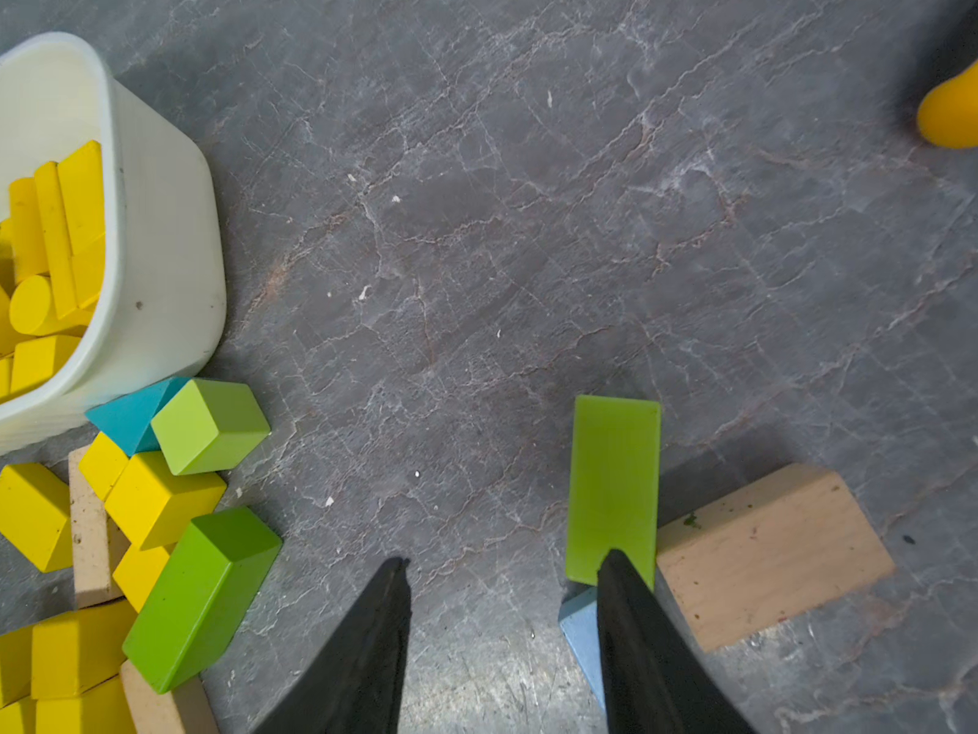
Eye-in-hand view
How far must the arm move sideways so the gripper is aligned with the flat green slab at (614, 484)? 1.5 inches to the right
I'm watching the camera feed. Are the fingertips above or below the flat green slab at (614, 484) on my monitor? Below
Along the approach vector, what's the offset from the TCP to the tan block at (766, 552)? 1.0 inches
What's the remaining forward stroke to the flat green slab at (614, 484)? 1.7 inches
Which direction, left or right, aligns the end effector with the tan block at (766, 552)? Right
